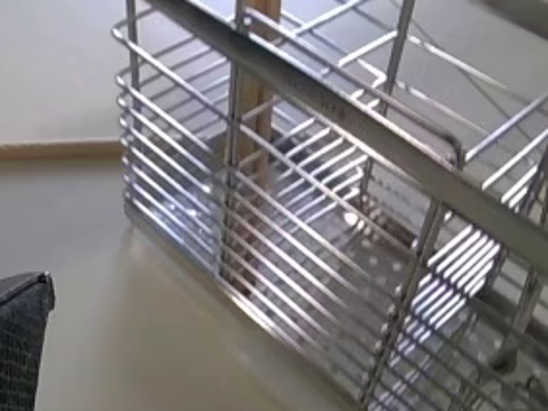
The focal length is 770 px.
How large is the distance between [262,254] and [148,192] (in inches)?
2.42

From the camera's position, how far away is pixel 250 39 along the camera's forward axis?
21.8 cm

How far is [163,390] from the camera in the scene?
11.57 inches

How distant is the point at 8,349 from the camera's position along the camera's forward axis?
3.31 inches

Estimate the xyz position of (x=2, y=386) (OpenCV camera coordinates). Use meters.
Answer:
(-0.030, 0.020, 0.081)

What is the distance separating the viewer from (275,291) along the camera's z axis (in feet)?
1.027

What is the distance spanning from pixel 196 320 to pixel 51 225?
0.281 feet

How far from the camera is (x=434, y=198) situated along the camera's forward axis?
190mm

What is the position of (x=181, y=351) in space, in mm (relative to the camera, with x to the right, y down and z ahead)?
(-38, 60, 308)

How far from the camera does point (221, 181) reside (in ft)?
0.910

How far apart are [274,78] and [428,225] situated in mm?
58

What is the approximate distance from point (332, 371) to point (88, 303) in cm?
10.6

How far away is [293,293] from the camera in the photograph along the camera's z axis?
0.321 metres

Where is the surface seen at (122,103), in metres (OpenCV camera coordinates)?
(-0.058, -0.039, 0.291)

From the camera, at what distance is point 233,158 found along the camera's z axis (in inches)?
10.63

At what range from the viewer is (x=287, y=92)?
0.698 feet
